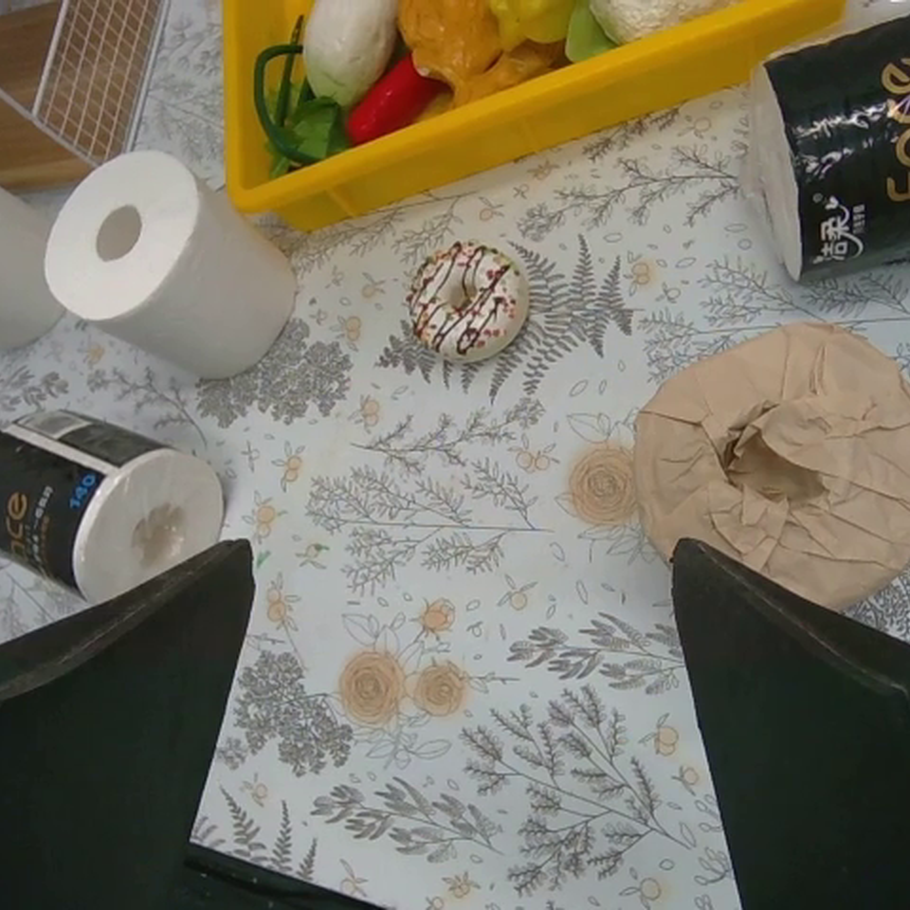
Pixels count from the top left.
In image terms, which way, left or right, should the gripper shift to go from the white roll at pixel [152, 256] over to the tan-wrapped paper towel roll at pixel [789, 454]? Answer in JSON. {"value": "right"}
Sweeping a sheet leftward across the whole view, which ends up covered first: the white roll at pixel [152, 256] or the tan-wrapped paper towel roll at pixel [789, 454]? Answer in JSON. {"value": "the tan-wrapped paper towel roll"}
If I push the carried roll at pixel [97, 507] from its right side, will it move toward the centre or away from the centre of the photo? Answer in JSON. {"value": "away from the centre"}
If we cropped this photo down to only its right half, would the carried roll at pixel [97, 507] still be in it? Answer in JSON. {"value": "no"}
